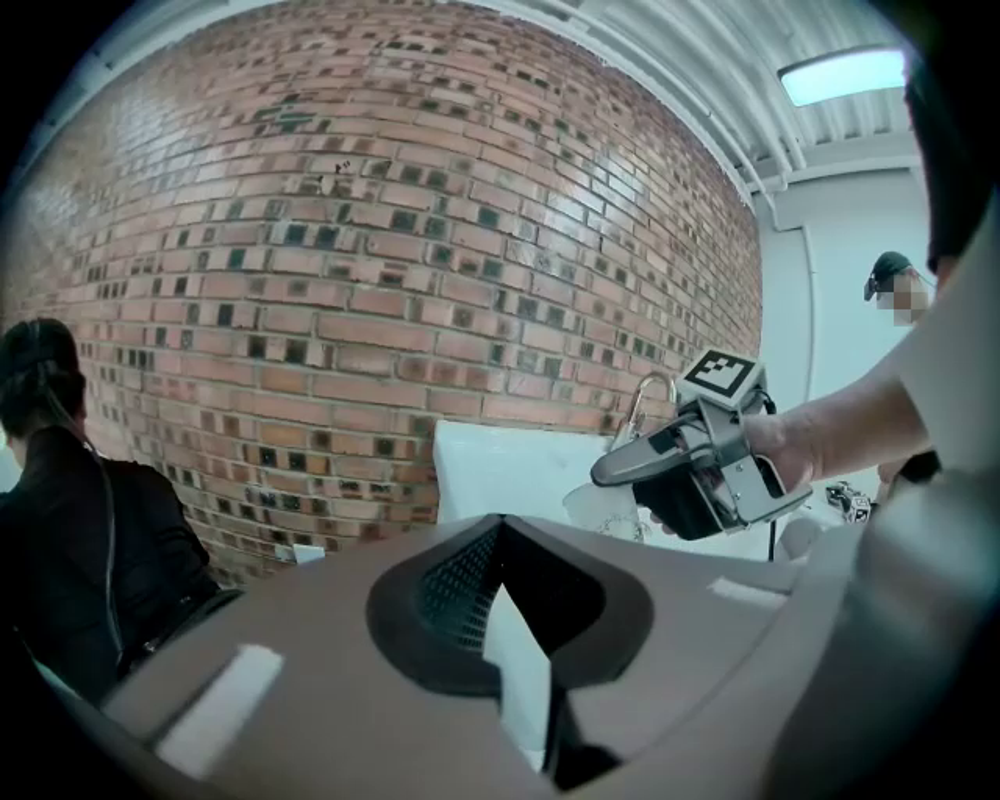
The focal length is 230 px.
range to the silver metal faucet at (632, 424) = 603 mm
